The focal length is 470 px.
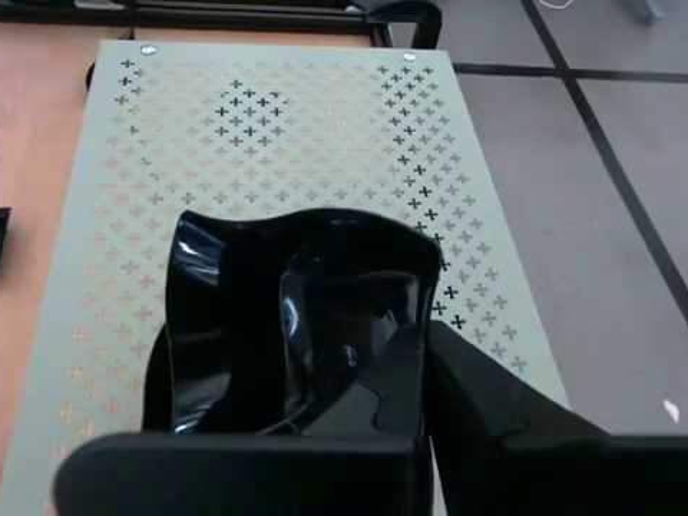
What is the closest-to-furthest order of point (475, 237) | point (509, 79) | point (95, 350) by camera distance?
point (95, 350) < point (475, 237) < point (509, 79)

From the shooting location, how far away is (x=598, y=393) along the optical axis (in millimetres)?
1244

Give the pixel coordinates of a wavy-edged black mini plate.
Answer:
(287, 323)

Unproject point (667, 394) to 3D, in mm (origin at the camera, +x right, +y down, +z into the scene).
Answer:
(923, 391, 1258)

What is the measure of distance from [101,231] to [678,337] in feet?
5.344

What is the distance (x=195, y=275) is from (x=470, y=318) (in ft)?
0.440

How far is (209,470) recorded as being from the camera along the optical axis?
35mm

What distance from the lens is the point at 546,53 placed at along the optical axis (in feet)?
6.735

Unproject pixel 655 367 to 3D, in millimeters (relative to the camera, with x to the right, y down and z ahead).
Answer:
(917, 322, 1300)

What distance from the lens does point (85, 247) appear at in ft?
0.736

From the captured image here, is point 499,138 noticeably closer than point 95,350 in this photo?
No

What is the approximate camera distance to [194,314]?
0.146 meters

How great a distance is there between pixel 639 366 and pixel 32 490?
1510mm

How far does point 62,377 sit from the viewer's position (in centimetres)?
19.3

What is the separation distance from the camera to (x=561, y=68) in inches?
79.13

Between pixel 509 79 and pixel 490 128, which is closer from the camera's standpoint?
pixel 490 128

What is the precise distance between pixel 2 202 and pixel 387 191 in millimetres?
349

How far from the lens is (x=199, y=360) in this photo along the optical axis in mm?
144
